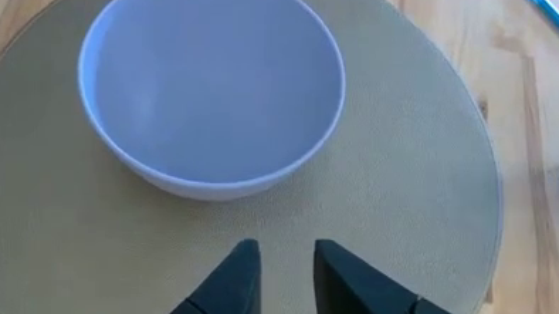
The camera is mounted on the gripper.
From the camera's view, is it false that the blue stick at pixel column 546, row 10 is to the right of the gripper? no
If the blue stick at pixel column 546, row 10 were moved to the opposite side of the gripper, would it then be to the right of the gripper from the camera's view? no
